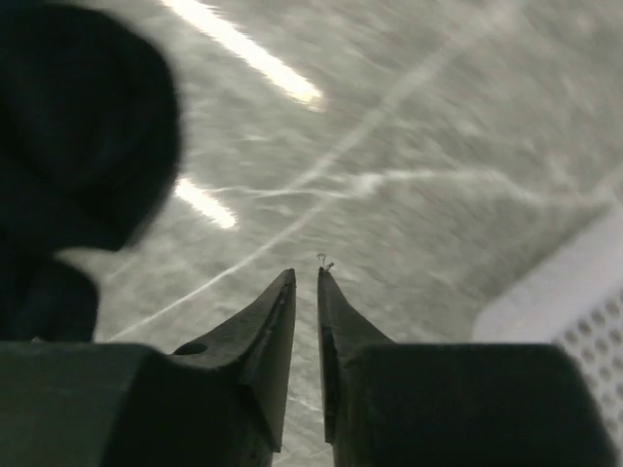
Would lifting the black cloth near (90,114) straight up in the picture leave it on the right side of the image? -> No.
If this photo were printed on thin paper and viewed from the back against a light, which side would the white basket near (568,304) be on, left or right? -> Left.
